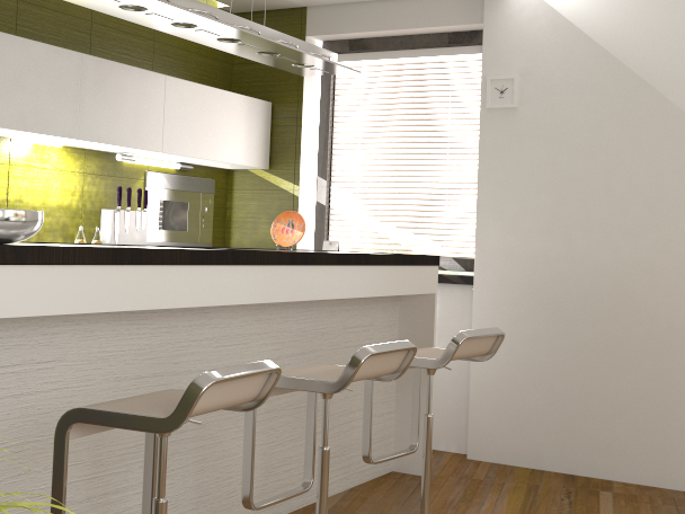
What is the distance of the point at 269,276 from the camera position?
3.79 m

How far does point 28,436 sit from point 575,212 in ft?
10.7

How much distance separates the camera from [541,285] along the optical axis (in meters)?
5.42

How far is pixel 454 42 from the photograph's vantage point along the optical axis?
5972mm

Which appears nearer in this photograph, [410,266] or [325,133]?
[410,266]

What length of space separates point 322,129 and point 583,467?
2632 mm

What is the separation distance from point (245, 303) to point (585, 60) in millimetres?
2639

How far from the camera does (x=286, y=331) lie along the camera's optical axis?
4.30 meters

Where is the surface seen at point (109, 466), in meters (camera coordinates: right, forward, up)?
(-0.78, 3.38, -0.70)

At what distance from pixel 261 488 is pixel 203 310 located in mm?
879

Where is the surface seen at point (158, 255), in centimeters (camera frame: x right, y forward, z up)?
(-59, 322, 1)

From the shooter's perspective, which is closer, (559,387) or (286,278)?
(286,278)

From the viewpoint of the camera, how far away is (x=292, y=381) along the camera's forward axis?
3220 mm

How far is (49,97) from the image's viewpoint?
4.75m

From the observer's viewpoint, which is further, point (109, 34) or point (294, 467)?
point (109, 34)

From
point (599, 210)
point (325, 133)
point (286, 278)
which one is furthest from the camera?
point (325, 133)

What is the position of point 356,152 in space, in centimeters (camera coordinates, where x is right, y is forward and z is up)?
(9, 635, 67)

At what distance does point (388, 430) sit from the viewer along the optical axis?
5.19 meters

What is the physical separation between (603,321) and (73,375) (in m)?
3.03

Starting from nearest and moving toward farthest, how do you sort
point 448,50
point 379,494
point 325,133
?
point 379,494, point 448,50, point 325,133

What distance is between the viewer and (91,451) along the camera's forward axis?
10.8 feet

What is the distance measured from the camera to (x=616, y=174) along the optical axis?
5.22m

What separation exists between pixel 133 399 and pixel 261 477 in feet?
5.34
